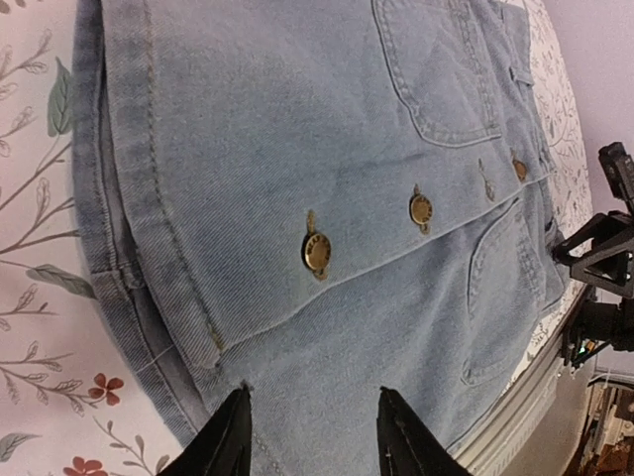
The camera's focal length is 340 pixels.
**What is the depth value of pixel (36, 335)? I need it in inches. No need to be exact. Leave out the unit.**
4

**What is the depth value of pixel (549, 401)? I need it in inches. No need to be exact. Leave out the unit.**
14

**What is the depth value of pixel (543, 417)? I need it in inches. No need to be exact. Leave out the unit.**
14

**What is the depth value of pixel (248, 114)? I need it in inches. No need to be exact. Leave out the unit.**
5

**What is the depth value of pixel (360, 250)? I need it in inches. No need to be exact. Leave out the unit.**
7

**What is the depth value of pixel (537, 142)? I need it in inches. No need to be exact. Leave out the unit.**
11

